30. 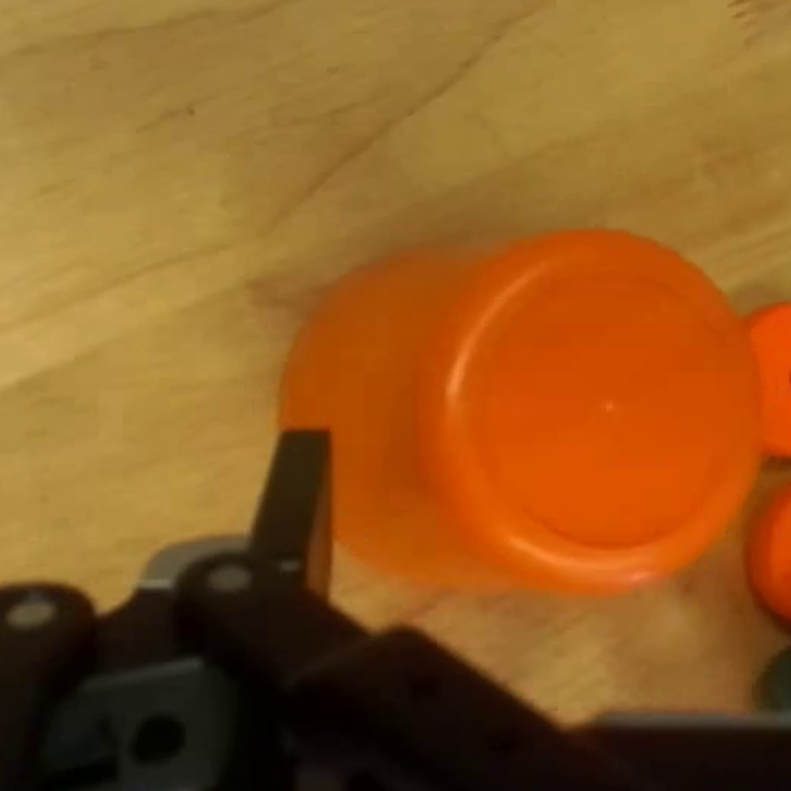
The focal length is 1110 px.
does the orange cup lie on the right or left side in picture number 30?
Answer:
right
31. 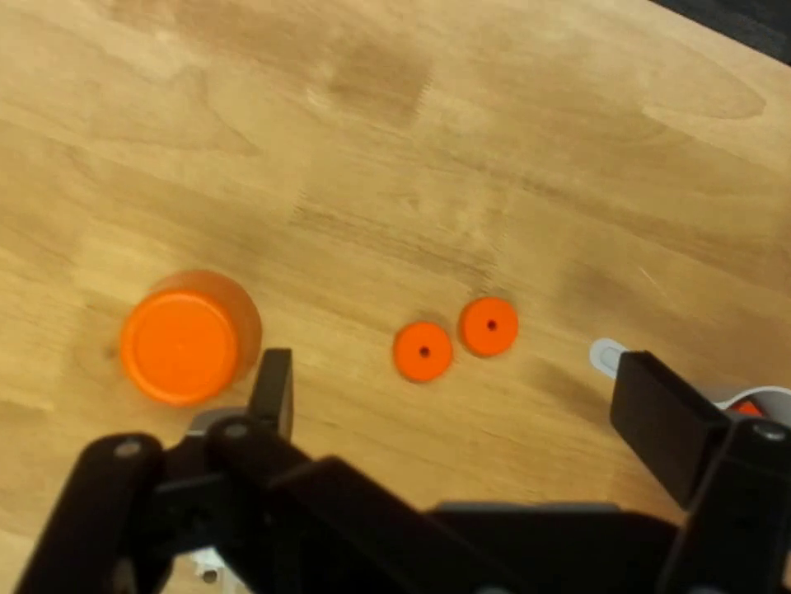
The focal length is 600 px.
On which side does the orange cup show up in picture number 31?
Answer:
left
